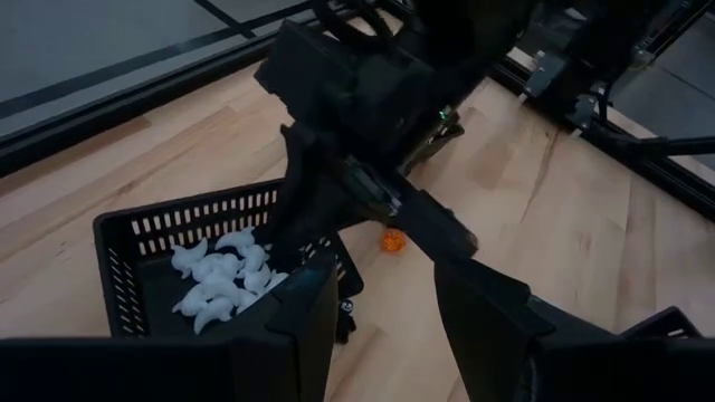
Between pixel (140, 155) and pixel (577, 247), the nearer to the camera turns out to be pixel (140, 155).
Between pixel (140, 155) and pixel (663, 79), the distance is 430.1 cm.
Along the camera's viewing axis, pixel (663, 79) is 325.8 cm out.
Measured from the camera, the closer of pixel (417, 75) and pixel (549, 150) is pixel (417, 75).
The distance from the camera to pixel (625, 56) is 50.4 cm.
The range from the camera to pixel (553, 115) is 62.3 cm.
